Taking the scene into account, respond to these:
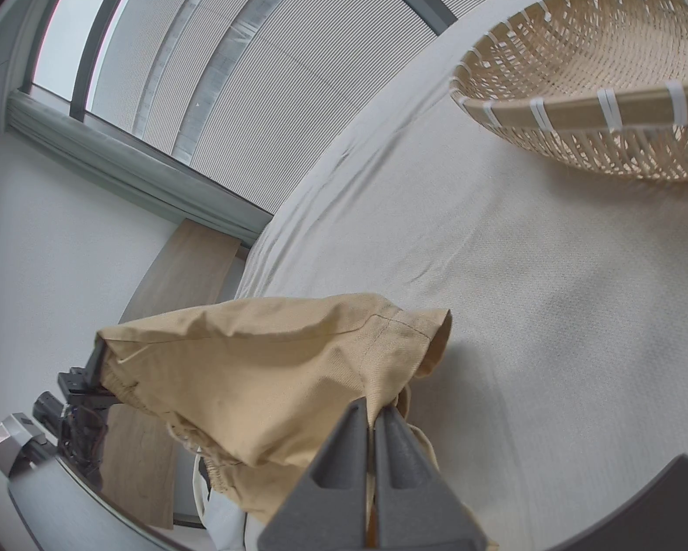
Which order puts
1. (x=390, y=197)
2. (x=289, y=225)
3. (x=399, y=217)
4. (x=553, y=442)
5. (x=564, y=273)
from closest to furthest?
(x=553, y=442)
(x=564, y=273)
(x=399, y=217)
(x=390, y=197)
(x=289, y=225)

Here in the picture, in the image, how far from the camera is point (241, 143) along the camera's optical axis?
1.083 metres

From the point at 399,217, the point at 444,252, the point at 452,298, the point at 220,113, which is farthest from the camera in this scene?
the point at 220,113

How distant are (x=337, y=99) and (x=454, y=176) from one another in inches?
41.67

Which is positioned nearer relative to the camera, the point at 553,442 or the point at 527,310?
the point at 553,442

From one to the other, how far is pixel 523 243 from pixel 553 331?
0.062m

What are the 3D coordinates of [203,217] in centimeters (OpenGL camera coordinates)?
(-84.0, 34.3, -123.5)

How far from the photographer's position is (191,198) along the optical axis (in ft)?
3.695

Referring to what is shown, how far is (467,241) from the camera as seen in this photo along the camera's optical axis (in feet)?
0.541

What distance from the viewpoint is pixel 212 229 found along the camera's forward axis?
1334 mm

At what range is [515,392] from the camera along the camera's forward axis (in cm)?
9.6

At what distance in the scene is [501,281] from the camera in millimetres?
130

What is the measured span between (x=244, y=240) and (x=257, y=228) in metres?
0.130

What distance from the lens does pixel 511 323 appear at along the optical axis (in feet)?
0.374

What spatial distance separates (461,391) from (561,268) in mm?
99

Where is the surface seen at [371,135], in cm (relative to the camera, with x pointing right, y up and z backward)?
(6.2, 34.5, -50.5)

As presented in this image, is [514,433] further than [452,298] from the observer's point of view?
No

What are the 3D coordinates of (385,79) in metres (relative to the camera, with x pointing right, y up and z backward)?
(0.173, 0.928, -0.862)

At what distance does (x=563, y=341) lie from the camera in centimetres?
8.4

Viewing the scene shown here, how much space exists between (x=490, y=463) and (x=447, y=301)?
4.51 inches

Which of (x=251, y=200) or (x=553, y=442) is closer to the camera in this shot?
(x=553, y=442)

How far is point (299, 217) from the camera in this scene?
0.682 m

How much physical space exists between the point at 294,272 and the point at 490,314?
16.76 inches
